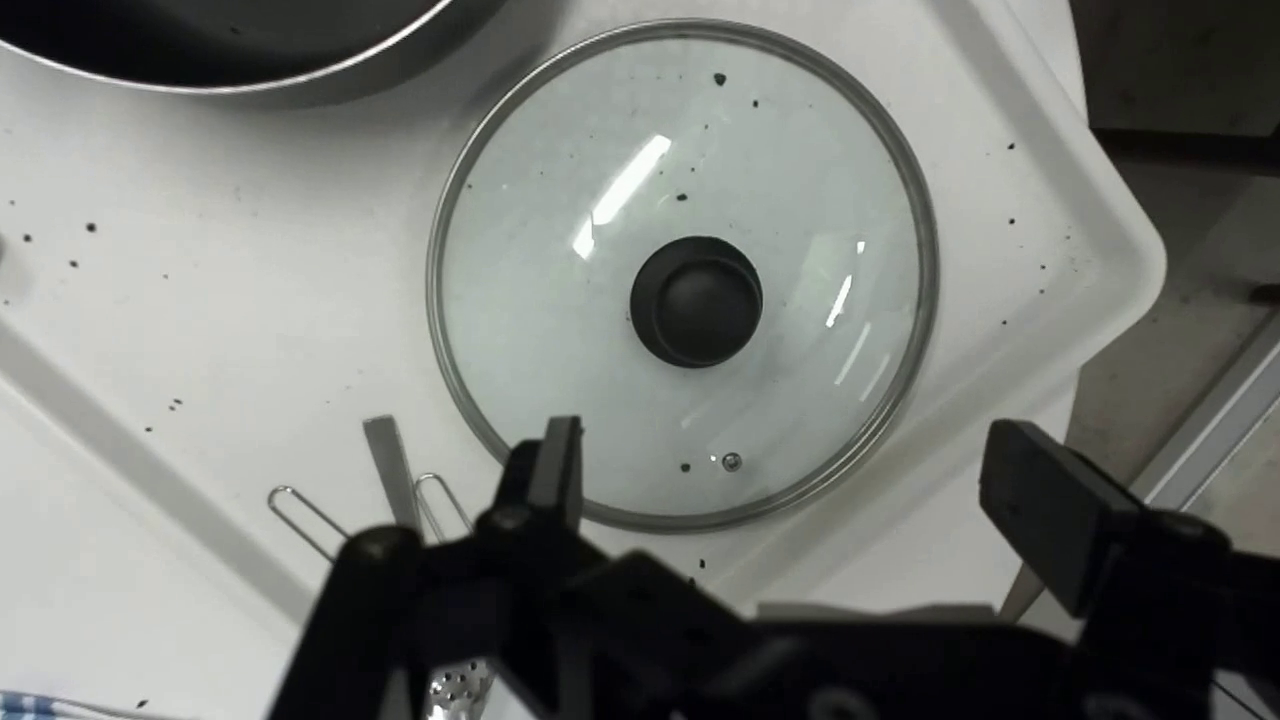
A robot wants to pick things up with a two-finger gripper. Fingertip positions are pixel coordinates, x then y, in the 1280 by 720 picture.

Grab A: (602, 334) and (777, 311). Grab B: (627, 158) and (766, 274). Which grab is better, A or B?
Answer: A

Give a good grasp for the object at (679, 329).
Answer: [[628, 359], [754, 234]]

